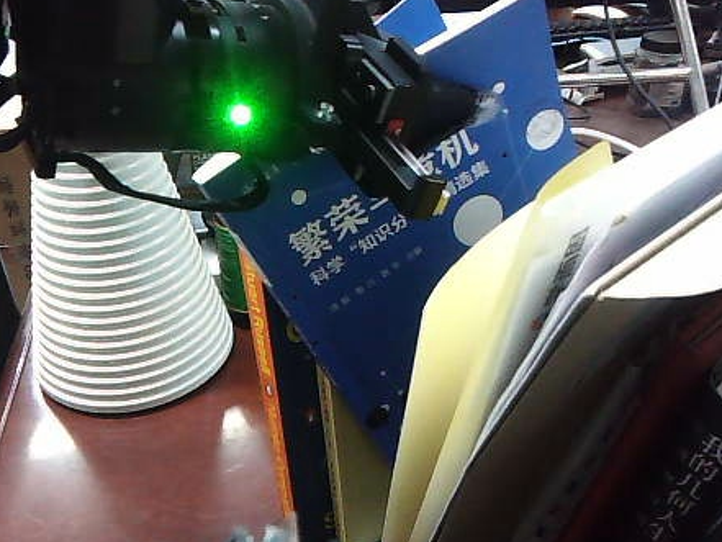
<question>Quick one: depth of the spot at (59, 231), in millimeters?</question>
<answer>roughly 532 millimeters</answer>
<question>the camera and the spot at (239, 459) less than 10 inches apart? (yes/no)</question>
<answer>no</answer>
